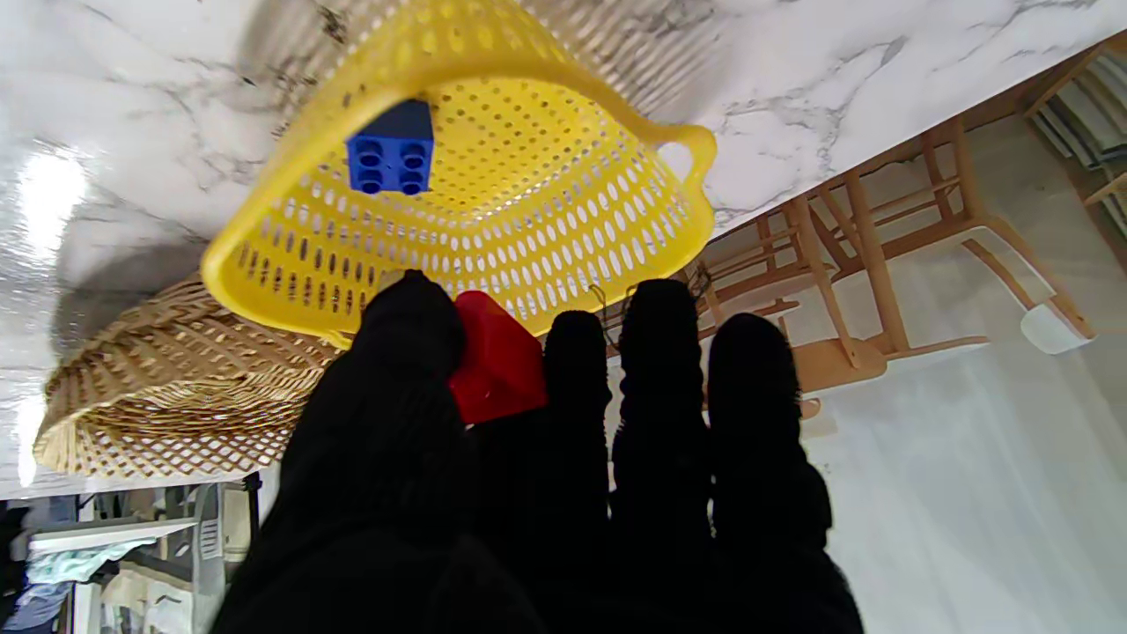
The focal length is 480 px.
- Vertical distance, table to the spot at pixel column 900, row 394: 12.5 centimeters.
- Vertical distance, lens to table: 16.0 centimeters.
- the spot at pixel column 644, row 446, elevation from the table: 15.1 centimeters.
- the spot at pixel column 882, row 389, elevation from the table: 11.6 centimeters.
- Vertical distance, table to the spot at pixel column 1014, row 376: 13.5 centimeters.
